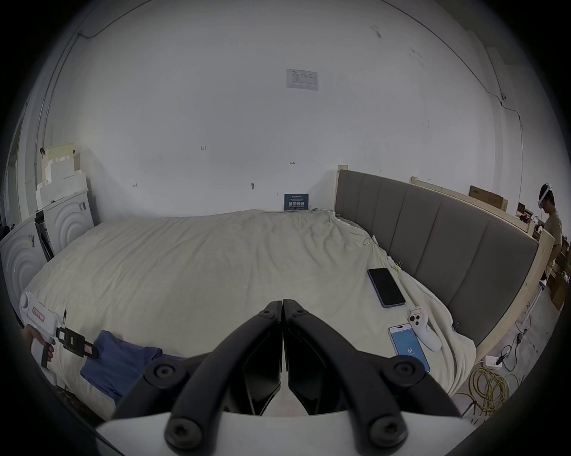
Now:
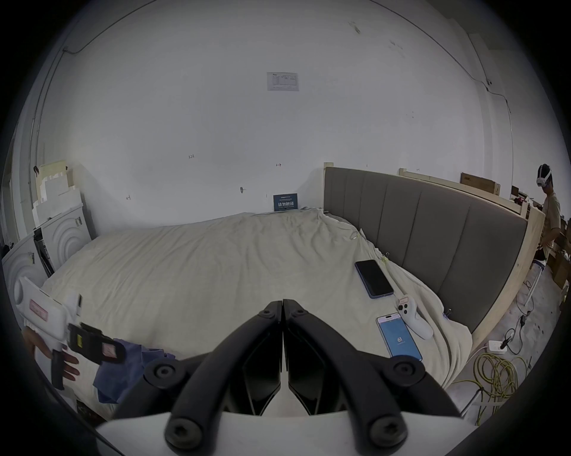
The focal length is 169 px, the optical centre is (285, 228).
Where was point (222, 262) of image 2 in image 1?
[231, 260]
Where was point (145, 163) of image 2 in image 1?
[155, 152]
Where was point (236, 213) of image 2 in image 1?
[245, 209]
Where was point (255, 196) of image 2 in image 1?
[267, 193]
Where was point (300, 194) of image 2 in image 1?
[312, 195]
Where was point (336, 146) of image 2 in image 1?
[351, 149]
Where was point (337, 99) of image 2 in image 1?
[355, 102]
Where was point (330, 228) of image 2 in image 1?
[342, 232]
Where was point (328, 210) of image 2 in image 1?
[339, 214]
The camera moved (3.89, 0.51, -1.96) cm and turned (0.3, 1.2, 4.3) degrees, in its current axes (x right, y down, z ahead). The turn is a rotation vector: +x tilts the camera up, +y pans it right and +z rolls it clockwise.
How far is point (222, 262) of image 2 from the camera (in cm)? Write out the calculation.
Match in image 1: (231, 260)
Lens distortion: small
Without the rotation = (231, 260) rotated by (-0.3, -1.2, -4.3) degrees = (230, 265)
Parallax in x = 230 - 222 = 8 px, too small to triangulate
Estimated depth ≈ 60.2 cm
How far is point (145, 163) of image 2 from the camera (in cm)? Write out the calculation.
Match in image 1: (155, 152)
Lens distortion: too large to triangulate
Estimated depth ≈ 91.2 cm
